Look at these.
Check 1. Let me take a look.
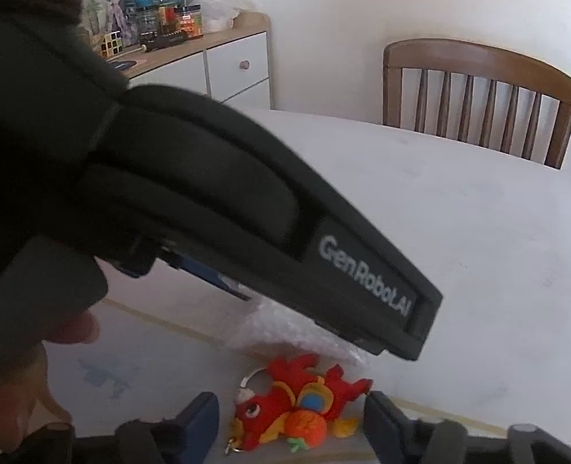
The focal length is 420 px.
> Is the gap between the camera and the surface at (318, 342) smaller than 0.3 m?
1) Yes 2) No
1
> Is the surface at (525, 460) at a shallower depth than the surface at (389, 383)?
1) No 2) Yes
2
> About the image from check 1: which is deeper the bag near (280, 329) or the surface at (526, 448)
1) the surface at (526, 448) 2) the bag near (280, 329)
2
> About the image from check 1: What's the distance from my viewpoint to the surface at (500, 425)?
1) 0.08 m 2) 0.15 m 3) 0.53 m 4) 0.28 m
2
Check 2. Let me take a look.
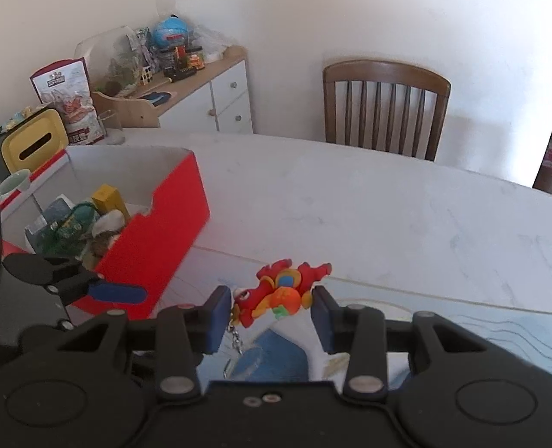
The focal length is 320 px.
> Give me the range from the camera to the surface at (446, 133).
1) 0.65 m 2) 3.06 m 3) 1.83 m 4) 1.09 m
4
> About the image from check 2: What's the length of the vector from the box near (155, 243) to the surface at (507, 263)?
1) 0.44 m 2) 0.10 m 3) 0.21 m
1
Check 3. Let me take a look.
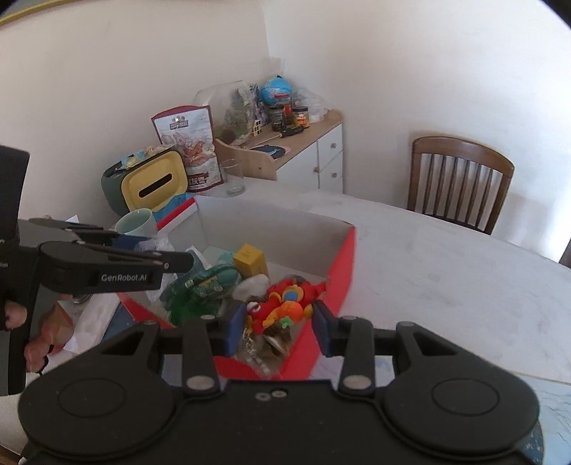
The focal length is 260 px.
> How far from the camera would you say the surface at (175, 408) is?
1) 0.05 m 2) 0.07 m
1
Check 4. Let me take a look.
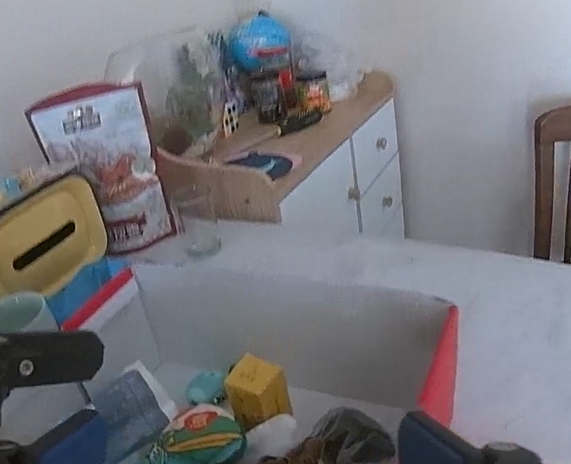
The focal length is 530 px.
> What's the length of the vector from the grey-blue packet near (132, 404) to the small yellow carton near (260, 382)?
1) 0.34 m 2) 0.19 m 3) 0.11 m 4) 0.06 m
3
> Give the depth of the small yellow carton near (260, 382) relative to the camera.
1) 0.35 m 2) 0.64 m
1
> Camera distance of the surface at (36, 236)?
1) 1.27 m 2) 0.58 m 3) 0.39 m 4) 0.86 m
2
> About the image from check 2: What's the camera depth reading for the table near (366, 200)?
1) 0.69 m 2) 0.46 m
2
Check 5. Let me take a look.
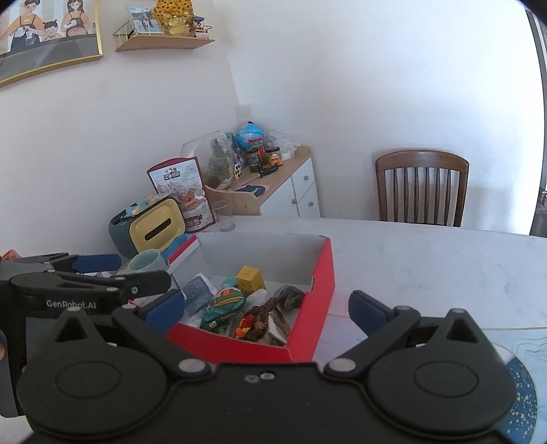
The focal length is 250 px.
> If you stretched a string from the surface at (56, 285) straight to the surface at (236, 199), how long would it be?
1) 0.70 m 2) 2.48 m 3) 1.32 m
1
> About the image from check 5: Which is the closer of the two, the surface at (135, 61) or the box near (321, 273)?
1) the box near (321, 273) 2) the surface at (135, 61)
1
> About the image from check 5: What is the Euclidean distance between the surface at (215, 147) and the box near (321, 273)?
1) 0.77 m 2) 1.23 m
1
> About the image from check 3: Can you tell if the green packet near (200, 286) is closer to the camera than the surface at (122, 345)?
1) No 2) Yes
1
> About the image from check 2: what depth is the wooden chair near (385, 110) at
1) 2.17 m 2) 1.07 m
2
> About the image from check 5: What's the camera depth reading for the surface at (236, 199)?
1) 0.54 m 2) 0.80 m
2
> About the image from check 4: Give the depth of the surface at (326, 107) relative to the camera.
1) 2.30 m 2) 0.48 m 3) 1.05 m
3
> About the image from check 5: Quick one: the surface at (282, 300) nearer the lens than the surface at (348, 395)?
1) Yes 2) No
2
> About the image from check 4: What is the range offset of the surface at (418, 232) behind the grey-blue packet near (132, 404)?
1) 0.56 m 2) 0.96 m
2
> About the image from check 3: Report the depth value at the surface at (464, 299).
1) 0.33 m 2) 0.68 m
1
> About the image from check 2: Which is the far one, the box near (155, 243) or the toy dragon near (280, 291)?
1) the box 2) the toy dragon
1
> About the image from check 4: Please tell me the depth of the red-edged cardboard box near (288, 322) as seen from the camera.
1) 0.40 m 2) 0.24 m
1
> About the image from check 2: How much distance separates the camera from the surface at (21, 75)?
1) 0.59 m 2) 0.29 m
1
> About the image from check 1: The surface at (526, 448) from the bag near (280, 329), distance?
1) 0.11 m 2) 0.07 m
1
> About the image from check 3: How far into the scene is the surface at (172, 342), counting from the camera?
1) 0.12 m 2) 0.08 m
2
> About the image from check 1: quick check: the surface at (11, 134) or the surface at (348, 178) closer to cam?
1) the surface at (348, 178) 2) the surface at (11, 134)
2
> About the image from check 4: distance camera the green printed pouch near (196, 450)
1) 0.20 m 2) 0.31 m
2
